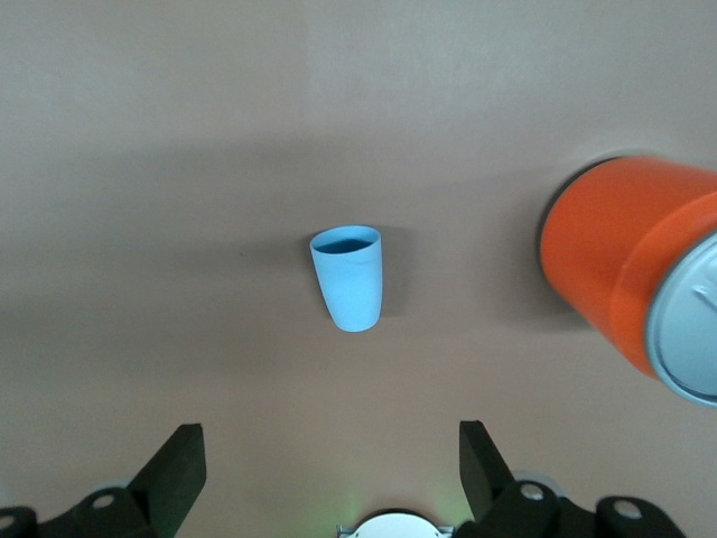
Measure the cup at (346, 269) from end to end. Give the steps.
Physical span ≈ 12.1 cm
Edge pixels: (346, 225), (346, 331)
Span in the image = 331 - 225 = 106 px
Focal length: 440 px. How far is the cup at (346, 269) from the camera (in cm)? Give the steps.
Depth = focal length * physical span / span in the image = 440 * 12.1 / 106 = 50.2 cm
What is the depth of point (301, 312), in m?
0.545
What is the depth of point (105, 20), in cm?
42.6
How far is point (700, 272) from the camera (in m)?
0.303
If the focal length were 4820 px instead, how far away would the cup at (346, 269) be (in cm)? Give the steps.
Depth = focal length * physical span / span in the image = 4820 * 12.1 / 106 = 550.2 cm
